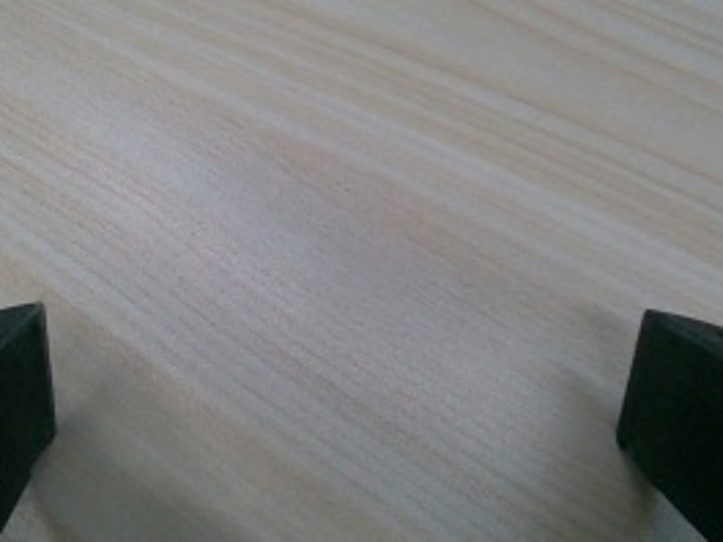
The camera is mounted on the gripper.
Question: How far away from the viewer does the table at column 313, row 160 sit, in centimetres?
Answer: 12.5

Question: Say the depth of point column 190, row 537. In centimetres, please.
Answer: 8.9

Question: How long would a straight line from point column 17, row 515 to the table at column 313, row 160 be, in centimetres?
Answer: 8.5

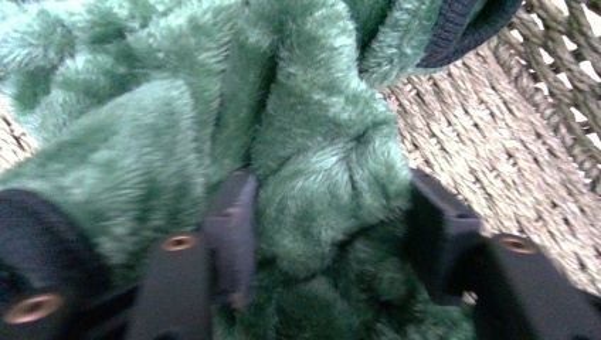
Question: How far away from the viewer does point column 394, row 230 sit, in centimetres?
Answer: 8.9

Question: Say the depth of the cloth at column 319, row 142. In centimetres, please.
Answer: 8.9

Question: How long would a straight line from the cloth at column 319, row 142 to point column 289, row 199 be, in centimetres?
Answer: 1.9

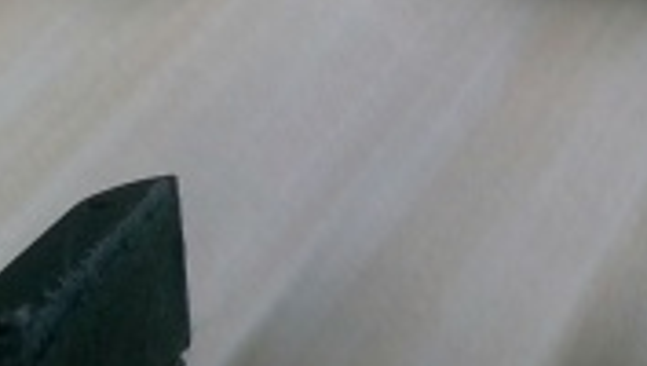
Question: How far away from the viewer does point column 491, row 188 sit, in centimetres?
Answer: 12.9

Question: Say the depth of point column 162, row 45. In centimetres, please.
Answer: 14.4

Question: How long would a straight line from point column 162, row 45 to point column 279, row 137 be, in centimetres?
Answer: 2.8

